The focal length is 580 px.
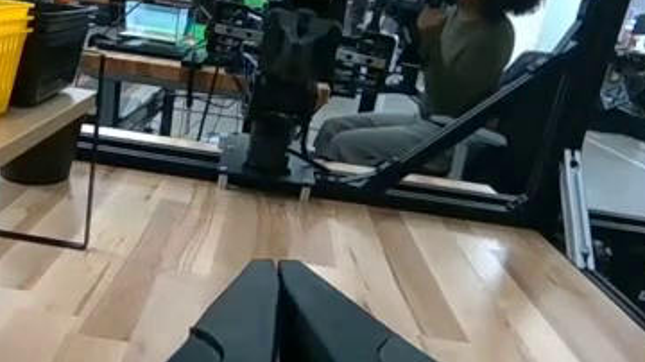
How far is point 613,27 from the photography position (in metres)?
0.748

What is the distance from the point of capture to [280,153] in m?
0.769

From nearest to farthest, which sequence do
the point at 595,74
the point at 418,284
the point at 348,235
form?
the point at 418,284 → the point at 348,235 → the point at 595,74

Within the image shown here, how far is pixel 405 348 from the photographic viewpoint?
74 millimetres

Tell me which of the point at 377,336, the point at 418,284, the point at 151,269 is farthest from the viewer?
the point at 418,284

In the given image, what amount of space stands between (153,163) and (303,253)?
27.4cm

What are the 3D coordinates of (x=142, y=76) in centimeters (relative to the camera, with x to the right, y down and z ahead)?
(-56.7, -33.1, 176.9)

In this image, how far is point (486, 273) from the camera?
64.5 centimetres

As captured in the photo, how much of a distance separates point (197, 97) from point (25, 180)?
3.919 ft

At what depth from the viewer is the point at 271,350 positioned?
0.235 feet

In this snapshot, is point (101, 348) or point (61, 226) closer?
point (101, 348)

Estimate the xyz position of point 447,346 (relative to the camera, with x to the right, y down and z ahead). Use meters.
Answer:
(0.098, 0.134, 0.487)

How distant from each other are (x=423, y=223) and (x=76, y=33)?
0.496 metres

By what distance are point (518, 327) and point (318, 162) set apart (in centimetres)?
36.7

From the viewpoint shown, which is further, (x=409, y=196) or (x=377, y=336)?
(x=409, y=196)

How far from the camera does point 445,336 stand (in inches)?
19.75

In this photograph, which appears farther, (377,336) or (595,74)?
(595,74)

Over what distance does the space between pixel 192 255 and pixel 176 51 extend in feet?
4.862

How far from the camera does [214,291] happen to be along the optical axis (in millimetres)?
492

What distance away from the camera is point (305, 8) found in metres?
0.613

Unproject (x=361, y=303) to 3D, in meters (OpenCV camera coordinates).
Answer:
(0.032, 0.109, 0.526)

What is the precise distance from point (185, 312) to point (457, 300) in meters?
0.262

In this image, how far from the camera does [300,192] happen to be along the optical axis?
76.7cm
